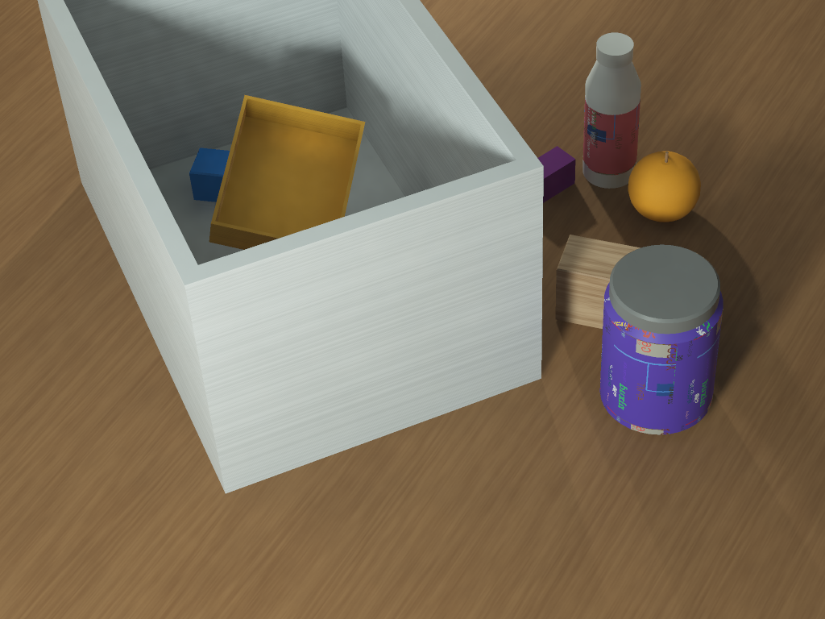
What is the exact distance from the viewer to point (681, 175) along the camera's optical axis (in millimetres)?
1465

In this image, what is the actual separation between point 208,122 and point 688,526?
22.33 inches

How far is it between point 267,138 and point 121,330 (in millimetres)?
195

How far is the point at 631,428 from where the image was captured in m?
1.341

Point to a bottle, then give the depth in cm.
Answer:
(611,114), 147.4 cm

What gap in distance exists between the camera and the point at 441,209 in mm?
1217

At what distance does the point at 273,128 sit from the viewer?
1.433 metres

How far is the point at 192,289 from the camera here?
1.171 meters

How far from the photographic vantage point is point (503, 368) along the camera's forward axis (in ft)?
4.464

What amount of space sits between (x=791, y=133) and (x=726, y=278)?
7.56 inches

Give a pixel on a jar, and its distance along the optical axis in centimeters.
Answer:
[661, 339], 126.5 centimeters

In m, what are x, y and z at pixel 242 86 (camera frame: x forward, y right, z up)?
(1.554, -0.147, 0.193)

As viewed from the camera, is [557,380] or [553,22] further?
[553,22]

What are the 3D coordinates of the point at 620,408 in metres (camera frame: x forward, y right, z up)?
(1.334, 0.155, -0.073)

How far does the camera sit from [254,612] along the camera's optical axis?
49.23 inches

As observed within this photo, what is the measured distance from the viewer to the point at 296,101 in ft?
5.217

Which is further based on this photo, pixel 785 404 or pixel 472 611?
pixel 785 404

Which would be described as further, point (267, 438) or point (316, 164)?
point (316, 164)

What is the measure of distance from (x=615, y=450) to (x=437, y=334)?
0.162 meters
